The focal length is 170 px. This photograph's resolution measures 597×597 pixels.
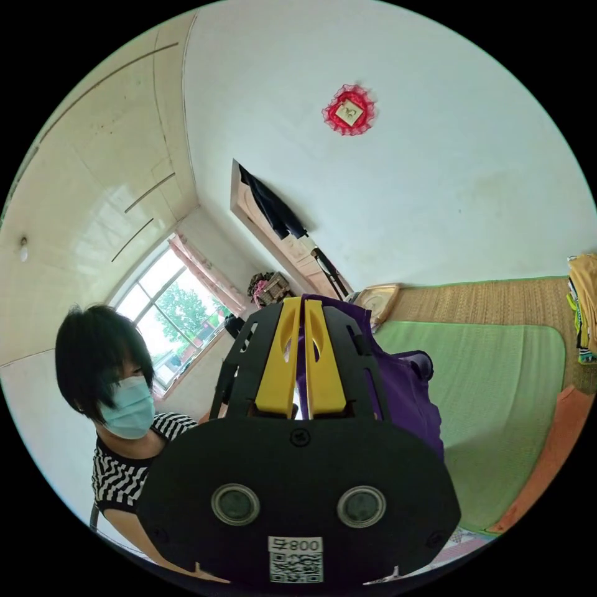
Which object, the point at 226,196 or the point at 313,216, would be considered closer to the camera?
the point at 313,216

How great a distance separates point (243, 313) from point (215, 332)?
79.9 cm

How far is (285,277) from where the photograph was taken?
2956 mm

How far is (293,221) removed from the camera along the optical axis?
1421 millimetres

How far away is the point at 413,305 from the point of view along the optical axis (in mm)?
1071

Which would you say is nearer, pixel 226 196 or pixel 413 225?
pixel 413 225

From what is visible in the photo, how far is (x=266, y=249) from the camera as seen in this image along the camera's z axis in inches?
101.09

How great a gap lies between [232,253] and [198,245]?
0.770m

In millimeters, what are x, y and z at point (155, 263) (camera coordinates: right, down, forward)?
(-3293, -890, 3045)

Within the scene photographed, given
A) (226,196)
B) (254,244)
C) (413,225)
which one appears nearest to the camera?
(413,225)

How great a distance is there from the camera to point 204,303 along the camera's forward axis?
3.431 meters

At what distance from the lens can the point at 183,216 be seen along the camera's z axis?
2923mm

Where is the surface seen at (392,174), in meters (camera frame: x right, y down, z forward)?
(0.420, -0.600, 0.620)

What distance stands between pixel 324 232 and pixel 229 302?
2666mm

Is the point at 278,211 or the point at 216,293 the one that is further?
the point at 216,293

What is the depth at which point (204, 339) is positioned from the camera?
3.442 meters

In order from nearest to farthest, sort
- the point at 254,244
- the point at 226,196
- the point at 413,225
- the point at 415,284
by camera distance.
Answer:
the point at 413,225, the point at 415,284, the point at 226,196, the point at 254,244

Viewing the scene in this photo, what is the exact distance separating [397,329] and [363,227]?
69.7 centimetres

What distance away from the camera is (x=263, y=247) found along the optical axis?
2.576 metres

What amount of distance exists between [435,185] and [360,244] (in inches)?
26.48

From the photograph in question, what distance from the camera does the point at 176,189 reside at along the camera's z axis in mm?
2086

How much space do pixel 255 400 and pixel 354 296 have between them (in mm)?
1696

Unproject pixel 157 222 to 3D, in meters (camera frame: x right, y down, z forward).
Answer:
(-2.734, -1.504, 2.396)
